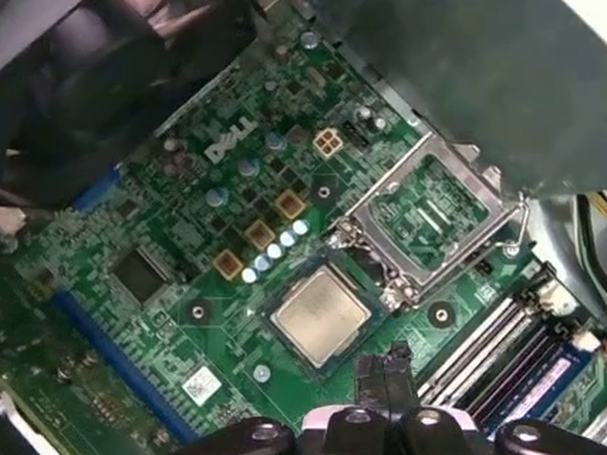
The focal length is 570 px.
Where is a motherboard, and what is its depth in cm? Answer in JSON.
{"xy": [294, 231], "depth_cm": 24.2}
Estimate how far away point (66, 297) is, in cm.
23.5
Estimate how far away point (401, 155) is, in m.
0.257
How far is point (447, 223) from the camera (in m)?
0.254
